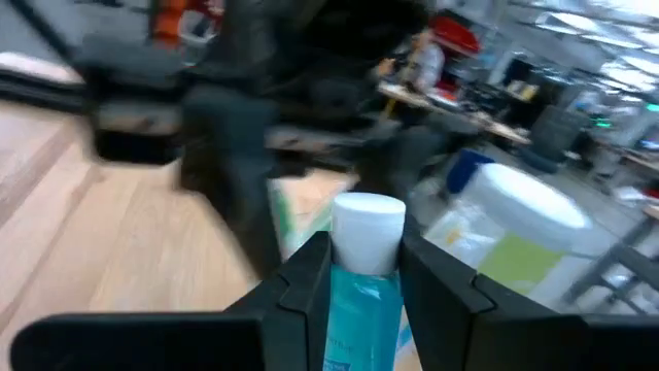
How far off is pixel 556,128 from whoever took this picture? Give it in meters.
=> 3.63
Pixel 562,120: how much farther than pixel 612,266? Give it in meters.
=> 1.38
Pixel 540,36 — depth? Give it in meters.
=> 4.64
Tell me how far into the scene pixel 124,237 sits, measured from the camera. Give it in meters.
=> 0.36
